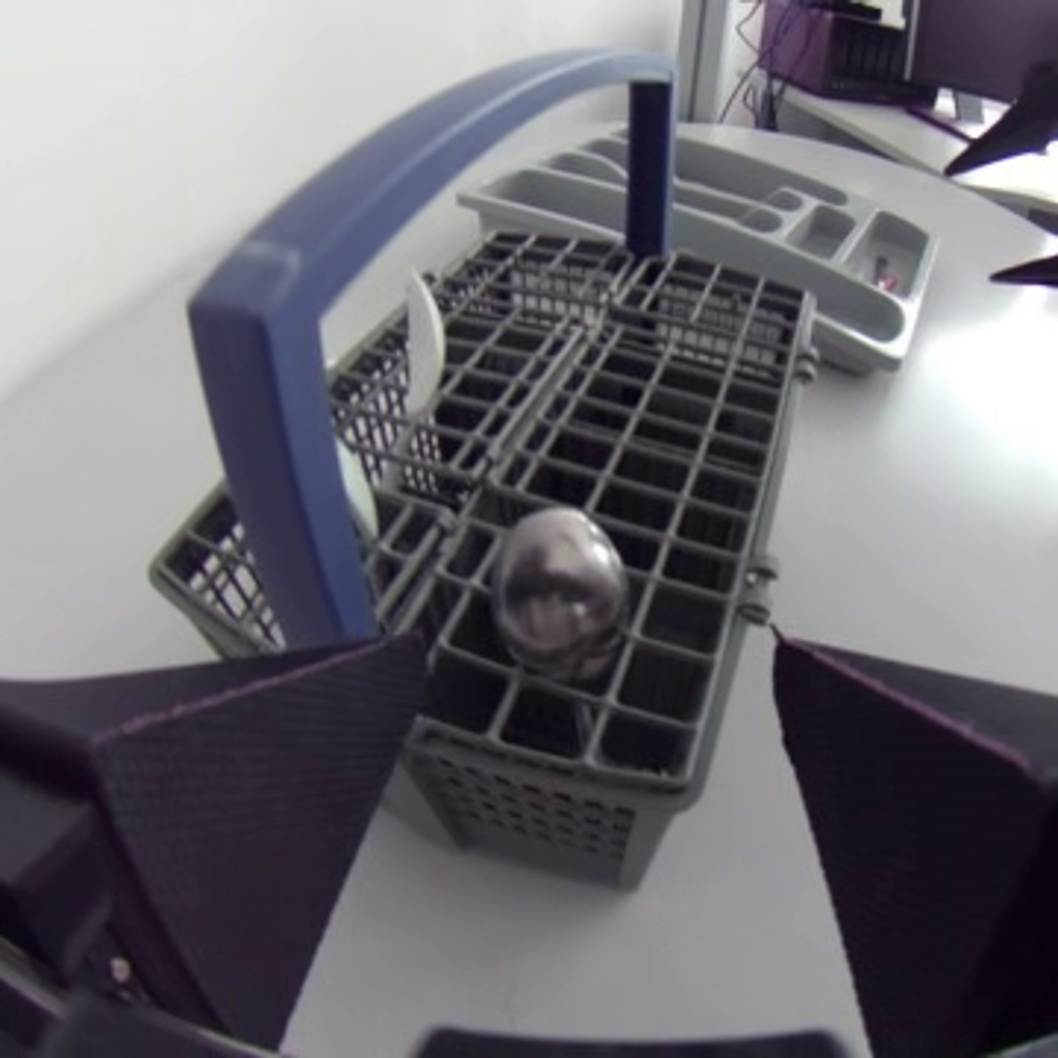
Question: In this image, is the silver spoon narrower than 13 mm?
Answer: no

